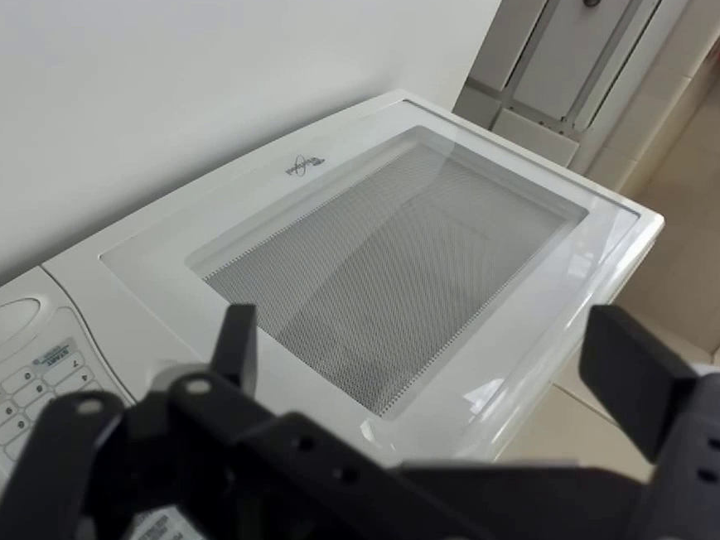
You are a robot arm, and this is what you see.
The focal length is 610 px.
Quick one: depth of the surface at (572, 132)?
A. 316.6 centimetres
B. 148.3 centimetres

B

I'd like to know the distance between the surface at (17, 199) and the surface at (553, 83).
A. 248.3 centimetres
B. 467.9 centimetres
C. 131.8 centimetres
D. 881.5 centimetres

C

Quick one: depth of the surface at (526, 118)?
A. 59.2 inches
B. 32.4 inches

A

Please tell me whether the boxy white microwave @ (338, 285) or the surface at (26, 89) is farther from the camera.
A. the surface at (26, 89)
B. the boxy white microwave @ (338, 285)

B

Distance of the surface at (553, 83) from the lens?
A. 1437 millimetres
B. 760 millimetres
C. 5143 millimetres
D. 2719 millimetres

A

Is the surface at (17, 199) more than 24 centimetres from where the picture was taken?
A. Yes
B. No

A

